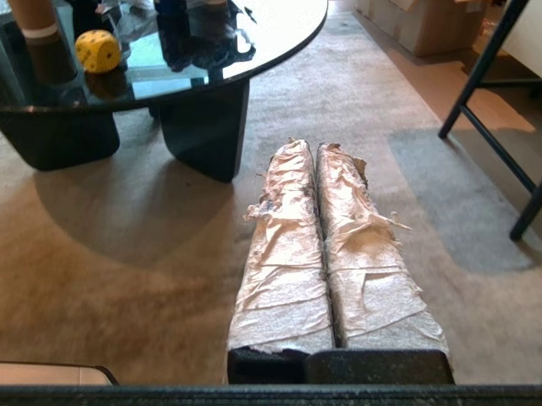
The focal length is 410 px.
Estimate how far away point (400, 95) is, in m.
1.437
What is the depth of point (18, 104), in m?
0.583
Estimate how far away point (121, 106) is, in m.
0.598
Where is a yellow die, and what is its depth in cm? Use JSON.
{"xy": [97, 44], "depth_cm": 62.2}
